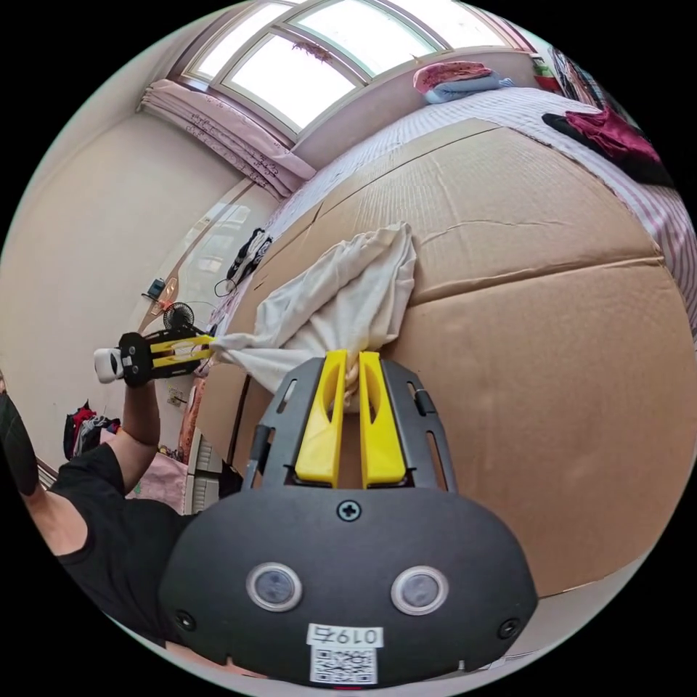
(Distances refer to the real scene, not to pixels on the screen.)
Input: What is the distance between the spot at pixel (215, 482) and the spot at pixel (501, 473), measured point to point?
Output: roughly 64.2 inches
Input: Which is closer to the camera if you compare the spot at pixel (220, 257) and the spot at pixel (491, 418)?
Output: the spot at pixel (491, 418)
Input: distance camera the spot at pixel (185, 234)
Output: roughly 57.6 inches
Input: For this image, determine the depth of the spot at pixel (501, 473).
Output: roughly 5.1 inches
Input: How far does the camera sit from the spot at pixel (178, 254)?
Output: roughly 54.4 inches
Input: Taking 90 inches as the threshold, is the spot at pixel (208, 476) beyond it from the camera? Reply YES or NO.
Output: NO
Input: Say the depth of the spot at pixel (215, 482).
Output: roughly 42.5 inches
